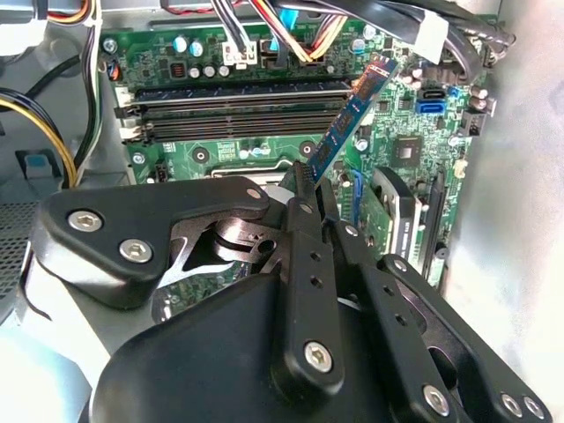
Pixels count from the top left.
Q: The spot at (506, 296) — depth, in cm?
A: 23.4 centimeters.
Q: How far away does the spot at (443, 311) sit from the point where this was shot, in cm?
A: 10.2 centimeters from the camera.
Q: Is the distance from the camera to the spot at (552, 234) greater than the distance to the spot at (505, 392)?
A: yes
